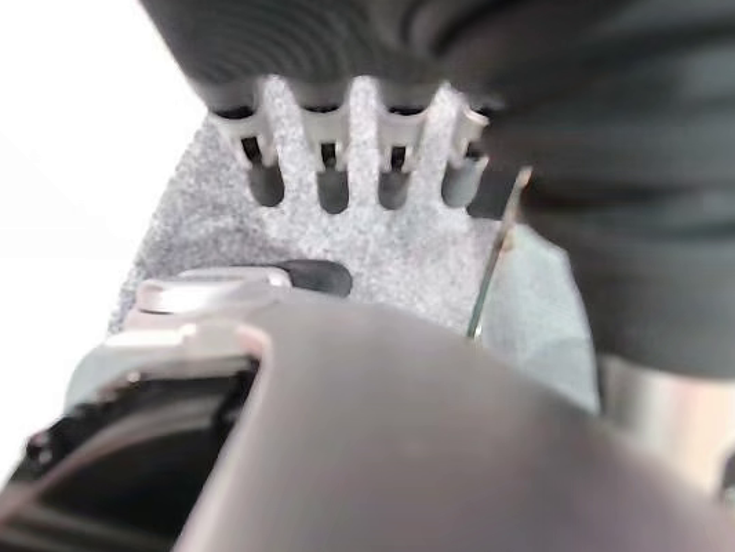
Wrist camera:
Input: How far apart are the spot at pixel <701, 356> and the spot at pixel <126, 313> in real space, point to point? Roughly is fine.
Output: Approx. 72 cm
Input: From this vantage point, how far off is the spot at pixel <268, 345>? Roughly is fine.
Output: Approx. 10 cm
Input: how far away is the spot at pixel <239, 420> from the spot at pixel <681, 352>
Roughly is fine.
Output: Approx. 9 cm
